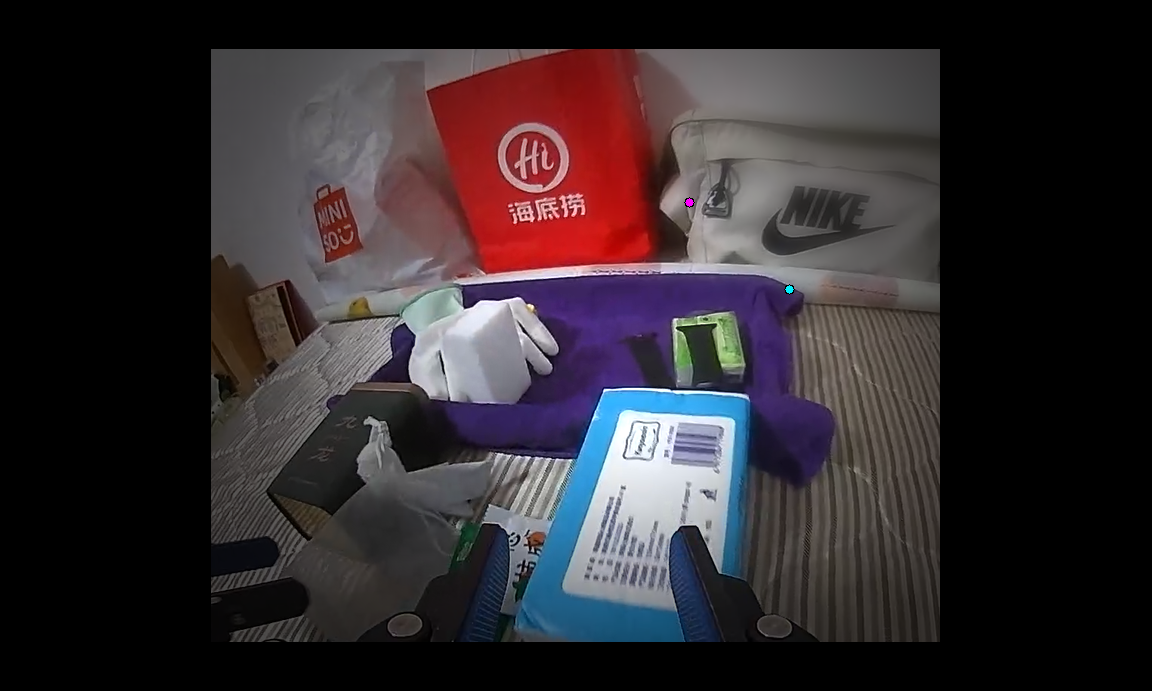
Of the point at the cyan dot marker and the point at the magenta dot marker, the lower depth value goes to the point at the cyan dot marker.
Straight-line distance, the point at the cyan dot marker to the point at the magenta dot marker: 6.4 inches.
